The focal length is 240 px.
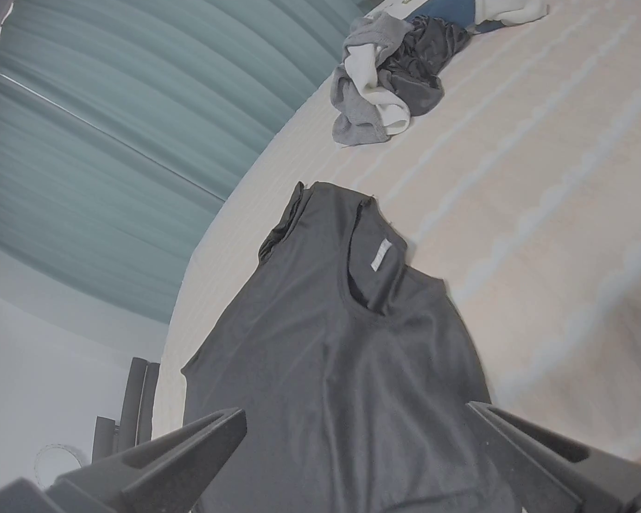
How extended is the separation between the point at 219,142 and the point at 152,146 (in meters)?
0.45

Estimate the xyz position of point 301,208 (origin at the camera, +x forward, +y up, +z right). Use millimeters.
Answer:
(404, 80, -32)

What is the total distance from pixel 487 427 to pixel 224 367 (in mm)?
422

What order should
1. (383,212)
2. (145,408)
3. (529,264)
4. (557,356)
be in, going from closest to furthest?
(557,356) < (529,264) < (383,212) < (145,408)

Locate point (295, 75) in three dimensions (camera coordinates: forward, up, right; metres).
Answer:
(1.263, 1.064, -0.168)

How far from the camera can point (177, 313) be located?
3.565 feet

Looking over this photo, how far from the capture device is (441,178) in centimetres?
22.7

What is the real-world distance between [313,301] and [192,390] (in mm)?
441

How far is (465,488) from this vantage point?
8.3cm

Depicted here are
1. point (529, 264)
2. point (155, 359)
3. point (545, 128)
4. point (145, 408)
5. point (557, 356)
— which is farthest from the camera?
point (155, 359)

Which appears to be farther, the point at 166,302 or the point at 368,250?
the point at 166,302

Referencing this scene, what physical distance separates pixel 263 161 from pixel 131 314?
221.6cm

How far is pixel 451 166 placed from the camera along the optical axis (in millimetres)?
224

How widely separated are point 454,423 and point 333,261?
0.21m

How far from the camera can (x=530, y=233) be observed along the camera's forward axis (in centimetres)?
13.4

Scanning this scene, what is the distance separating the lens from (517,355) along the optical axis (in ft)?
0.35

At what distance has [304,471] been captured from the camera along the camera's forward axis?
170 millimetres

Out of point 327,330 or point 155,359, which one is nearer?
point 327,330

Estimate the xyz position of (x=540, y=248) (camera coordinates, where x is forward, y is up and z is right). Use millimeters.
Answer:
(125, 11, 149)

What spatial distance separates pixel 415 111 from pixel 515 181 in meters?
0.21

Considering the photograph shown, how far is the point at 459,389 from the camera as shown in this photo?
122mm

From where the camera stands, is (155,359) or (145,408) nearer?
(145,408)

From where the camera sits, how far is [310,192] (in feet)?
1.31
